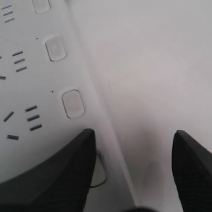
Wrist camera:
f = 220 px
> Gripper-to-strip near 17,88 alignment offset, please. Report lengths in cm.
left: 7 cm, up: 3 cm
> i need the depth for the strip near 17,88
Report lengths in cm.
about 13 cm
